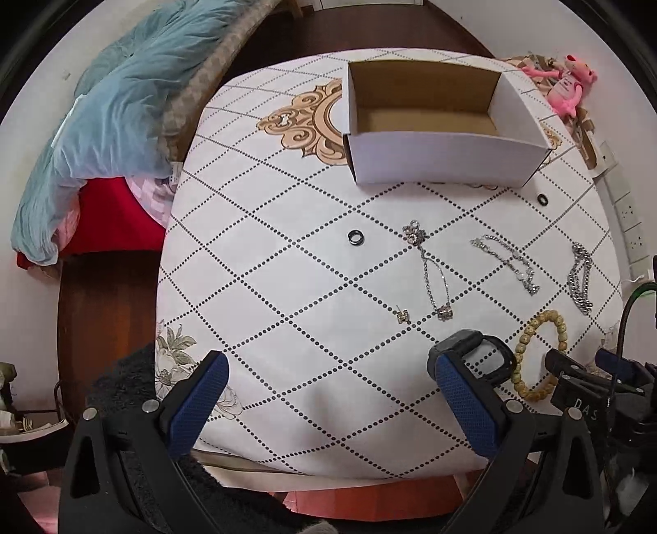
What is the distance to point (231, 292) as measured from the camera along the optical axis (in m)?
0.23

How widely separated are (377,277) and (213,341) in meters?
0.16

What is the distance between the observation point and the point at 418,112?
0.754 ft

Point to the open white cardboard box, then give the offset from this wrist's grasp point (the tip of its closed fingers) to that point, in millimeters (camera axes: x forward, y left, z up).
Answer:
[435,160], offset (50, -88, 133)

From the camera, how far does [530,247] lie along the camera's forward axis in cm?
18.1

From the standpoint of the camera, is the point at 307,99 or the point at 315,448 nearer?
the point at 315,448

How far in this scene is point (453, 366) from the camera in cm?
9.3

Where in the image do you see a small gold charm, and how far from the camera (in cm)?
(403, 315), 19.3 cm

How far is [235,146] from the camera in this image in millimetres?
272

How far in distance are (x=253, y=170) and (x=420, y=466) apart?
340 millimetres

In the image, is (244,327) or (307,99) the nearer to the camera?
(244,327)

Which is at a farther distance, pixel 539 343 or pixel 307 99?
pixel 307 99

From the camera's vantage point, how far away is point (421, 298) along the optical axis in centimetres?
19.4

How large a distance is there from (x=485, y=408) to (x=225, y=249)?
0.811ft

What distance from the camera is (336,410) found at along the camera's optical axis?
187mm

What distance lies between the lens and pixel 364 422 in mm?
180

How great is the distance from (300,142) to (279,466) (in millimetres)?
334

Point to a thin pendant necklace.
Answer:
[431, 271]

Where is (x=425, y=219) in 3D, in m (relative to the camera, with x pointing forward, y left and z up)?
(0.207, -0.084, 0.052)

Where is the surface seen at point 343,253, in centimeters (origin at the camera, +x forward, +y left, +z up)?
(21.5, -1.1, 2.2)
